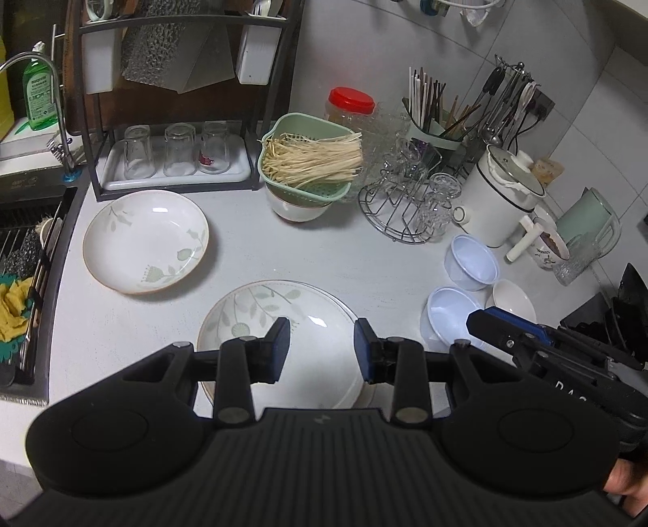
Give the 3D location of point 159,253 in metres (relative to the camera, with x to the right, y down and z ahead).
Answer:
(-0.227, -0.003, 0.380)

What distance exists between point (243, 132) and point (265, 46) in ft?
0.851

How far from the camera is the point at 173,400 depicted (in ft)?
0.197

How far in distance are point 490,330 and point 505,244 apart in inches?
23.16

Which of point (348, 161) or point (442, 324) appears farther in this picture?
point (442, 324)

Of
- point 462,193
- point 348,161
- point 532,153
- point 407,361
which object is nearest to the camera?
point 407,361

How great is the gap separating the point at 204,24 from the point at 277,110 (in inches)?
9.00

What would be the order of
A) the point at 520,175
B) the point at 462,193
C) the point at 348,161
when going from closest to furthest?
the point at 348,161 → the point at 520,175 → the point at 462,193

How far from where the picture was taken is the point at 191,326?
1.104ft

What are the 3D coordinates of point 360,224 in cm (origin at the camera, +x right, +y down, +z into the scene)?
(6.7, -5.6, 54.4)

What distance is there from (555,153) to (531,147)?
0.614ft

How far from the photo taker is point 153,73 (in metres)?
0.303

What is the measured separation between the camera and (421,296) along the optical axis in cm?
47.7

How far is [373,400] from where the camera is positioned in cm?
33.7

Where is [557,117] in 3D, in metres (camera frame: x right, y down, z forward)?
(0.852, -0.504, 0.775)

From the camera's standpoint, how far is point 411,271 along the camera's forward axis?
507 mm

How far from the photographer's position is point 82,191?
1.318 ft

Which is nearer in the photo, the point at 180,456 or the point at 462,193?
the point at 180,456

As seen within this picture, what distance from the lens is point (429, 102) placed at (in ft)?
1.765

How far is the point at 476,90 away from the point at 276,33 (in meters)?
0.582

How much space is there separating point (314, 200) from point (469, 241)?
339 millimetres

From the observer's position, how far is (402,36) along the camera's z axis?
0.496 m

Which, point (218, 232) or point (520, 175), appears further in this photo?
point (520, 175)
